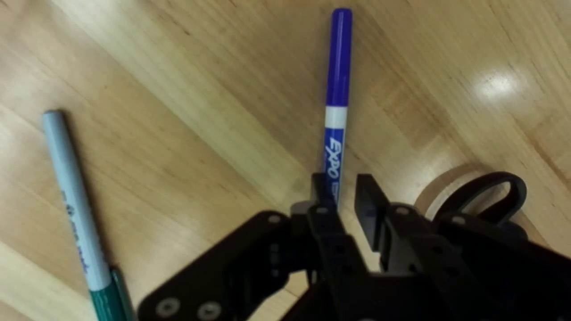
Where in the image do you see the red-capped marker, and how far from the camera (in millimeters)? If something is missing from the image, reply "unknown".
unknown

Point to a grey-green marker, then give the depth in millimeters. If something is missing from the image, reply "unknown".
[78, 200], 155 mm

Need depth of point [28, 230] from the camera. Reply in plain English.
The camera sees point [28, 230] at a depth of 164 mm.

How far does the camera sit from point [13, 235]? Reply in plain English.
From where the picture was taken, point [13, 235] is about 164 mm away.

